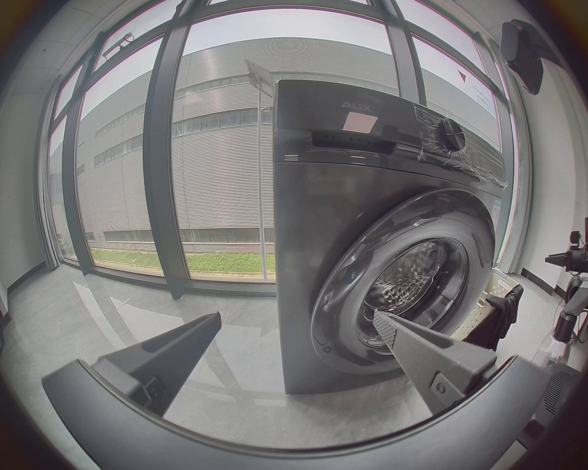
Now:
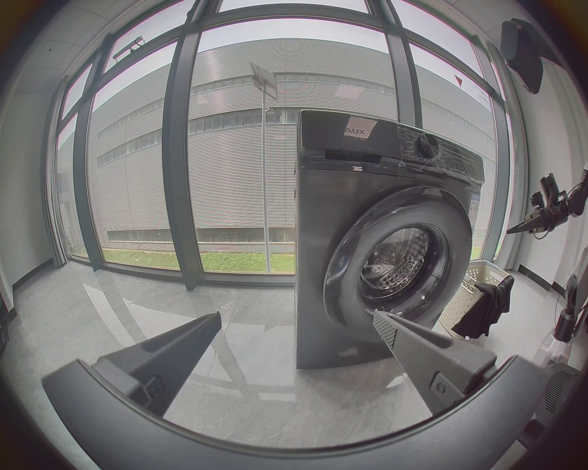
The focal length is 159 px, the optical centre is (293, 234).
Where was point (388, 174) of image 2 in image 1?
[403, 170]
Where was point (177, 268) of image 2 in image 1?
[162, 274]
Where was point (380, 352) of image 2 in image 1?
[379, 377]
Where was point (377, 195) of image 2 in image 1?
[389, 198]
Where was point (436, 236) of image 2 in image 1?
[454, 251]
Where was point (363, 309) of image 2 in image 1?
[362, 339]
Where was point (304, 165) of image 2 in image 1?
[286, 155]
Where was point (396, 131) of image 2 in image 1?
[413, 113]
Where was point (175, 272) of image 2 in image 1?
[160, 278]
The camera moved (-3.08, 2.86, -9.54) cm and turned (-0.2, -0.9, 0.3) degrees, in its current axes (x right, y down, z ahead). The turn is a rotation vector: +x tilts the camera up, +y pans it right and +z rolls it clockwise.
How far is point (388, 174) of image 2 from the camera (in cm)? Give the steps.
Same point in image 1: (403, 170)
Lens distortion: too large to triangulate
Depth: about 29.1 cm
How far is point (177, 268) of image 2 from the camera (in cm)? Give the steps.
Same point in image 1: (162, 274)
Lens distortion: too large to triangulate
Depth: about 111.0 cm
